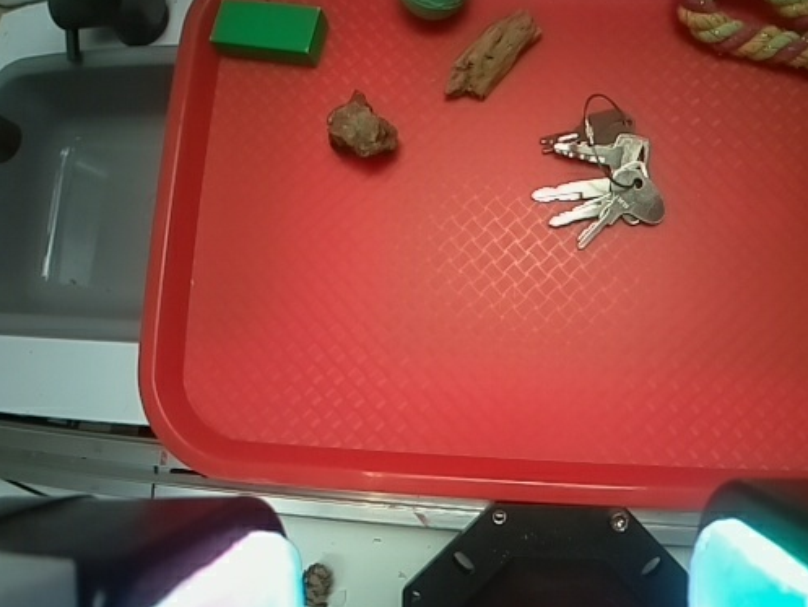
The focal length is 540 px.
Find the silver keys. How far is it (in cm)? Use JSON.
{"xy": [605, 186], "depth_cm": 28.1}
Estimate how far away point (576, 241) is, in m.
0.283
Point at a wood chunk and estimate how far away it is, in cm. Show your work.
Location: (490, 51)
Edges: (454, 96), (529, 14)
Size in pixels = sqrt((529 - 454)**2 + (96 - 14)**2) = 111 px
Physical size ~ 5.9 cm
Distance from the camera = focal length * physical size / size in pixels = 540 * 5.9 / 111 = 28.7 cm
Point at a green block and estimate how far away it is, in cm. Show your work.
Location: (269, 30)
Edges: (265, 59), (272, 2)
Size in pixels = sqrt((272 - 265)**2 + (59 - 2)**2) = 57 px
Physical size ~ 3.3 cm
Distance from the camera = focal length * physical size / size in pixels = 540 * 3.3 / 57 = 31.3 cm
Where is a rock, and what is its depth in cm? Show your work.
Location: (361, 129)
Edges: (335, 108), (381, 154)
Size in pixels = sqrt((381 - 335)**2 + (154 - 108)**2) = 65 px
Physical size ~ 3.3 cm
Distance from the camera = focal length * physical size / size in pixels = 540 * 3.3 / 65 = 27.4 cm
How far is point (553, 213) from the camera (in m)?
0.285
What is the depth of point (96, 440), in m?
0.291
